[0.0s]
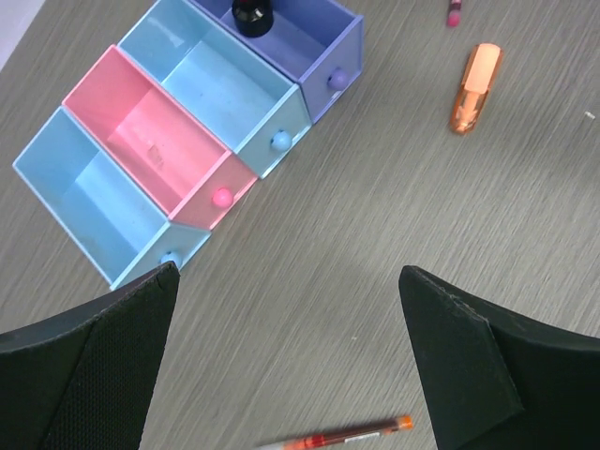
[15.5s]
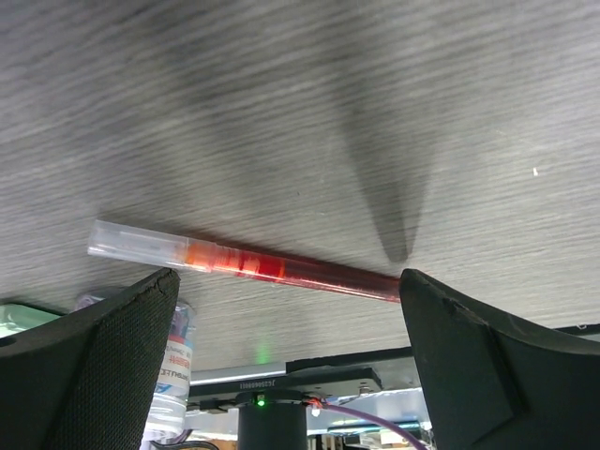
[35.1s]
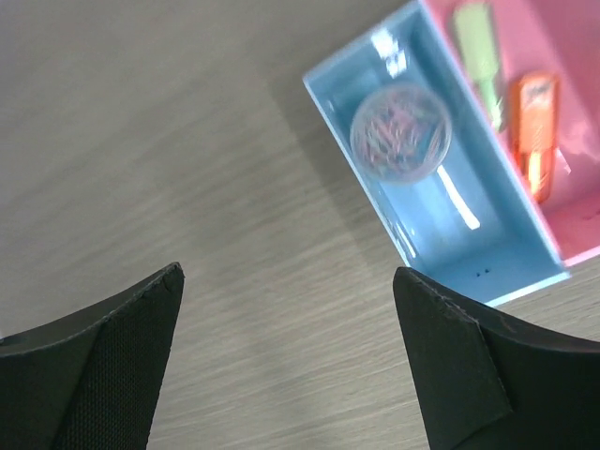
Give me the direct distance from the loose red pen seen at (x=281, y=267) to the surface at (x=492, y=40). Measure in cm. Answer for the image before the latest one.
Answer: 9.6
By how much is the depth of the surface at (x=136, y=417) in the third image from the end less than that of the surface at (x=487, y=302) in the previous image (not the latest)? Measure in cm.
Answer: 8.3
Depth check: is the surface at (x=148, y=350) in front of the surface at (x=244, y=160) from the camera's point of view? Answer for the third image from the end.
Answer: yes
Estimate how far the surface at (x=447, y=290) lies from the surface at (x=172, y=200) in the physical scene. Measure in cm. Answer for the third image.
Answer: 26.7
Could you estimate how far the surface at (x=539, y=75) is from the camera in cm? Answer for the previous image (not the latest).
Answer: 8.0
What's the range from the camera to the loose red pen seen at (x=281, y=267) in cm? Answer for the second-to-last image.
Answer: 13.9
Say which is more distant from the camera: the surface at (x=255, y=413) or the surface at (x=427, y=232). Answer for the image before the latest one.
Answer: surface at (x=255, y=413)
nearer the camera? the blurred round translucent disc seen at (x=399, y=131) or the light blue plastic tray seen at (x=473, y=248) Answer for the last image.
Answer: blurred round translucent disc
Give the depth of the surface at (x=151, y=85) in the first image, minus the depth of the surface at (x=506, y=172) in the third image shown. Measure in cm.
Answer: 18.8
